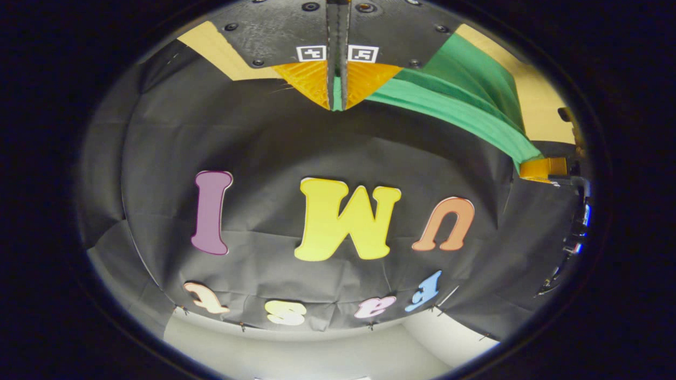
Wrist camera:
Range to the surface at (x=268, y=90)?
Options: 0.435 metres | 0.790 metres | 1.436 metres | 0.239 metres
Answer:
0.435 metres
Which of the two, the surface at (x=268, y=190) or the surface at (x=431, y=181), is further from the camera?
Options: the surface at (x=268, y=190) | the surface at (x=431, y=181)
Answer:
the surface at (x=431, y=181)
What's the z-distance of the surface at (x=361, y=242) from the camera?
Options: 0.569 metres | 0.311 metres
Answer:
0.569 metres
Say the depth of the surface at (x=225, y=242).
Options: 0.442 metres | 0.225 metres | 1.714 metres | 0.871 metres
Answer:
0.442 metres
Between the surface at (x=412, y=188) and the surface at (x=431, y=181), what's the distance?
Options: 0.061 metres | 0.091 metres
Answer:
0.091 metres
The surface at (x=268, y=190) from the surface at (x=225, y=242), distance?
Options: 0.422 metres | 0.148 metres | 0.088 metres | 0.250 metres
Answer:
0.250 metres
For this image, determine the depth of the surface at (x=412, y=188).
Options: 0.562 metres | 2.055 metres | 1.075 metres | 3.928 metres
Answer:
0.562 metres
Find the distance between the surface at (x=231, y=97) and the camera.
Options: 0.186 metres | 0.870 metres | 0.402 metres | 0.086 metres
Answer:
0.402 metres
